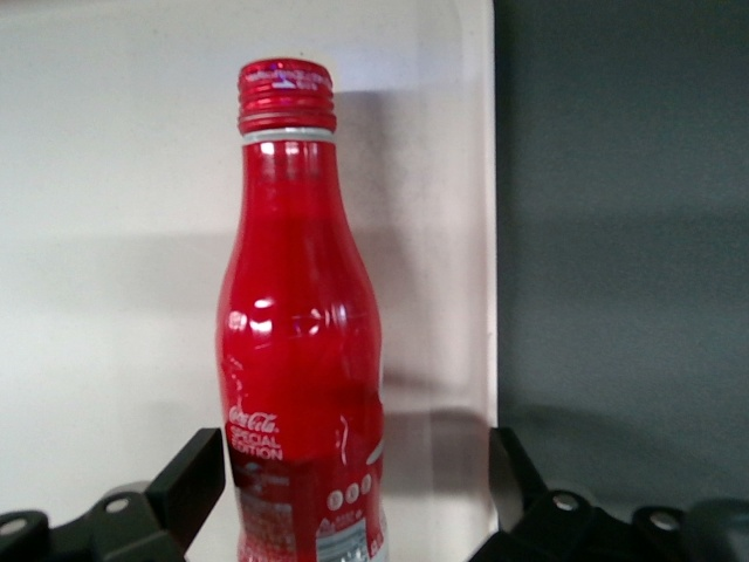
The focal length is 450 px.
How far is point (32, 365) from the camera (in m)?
0.204
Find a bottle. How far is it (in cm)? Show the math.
Position in the image: (297, 334)
Endpoints: (218, 313), (376, 308)
Apparent span = √((376 - 218)² + (313 - 308)²) = 158 px
Actual span ≈ 4.6 cm
Distance from the camera = focal length · actual span / apparent span = 450 · 4.6 / 158 = 13.1 cm
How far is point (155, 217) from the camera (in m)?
0.182
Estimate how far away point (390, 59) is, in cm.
15.8
